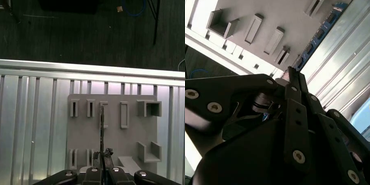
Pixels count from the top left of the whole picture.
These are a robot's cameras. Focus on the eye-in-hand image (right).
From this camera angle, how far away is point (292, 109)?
0.311ft

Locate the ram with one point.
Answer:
(318,33)

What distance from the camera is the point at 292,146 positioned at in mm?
70

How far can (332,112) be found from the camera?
12.3cm

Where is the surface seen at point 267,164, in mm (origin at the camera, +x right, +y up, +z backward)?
(-4, -29, -65)

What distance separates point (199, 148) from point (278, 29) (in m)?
0.286

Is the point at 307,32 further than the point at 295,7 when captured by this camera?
Yes

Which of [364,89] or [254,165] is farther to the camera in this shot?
[364,89]

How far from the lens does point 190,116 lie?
7.0 cm

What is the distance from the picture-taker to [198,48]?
0.357 meters

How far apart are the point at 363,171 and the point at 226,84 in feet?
0.310

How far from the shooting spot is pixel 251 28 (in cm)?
31.0

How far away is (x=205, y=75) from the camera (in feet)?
4.370

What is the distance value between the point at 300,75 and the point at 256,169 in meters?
0.112

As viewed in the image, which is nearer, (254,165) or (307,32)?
(254,165)

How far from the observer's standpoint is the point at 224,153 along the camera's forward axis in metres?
0.061

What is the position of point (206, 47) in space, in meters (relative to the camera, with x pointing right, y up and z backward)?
(-0.156, 0.099, -0.358)

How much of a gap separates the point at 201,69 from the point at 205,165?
1.395 meters
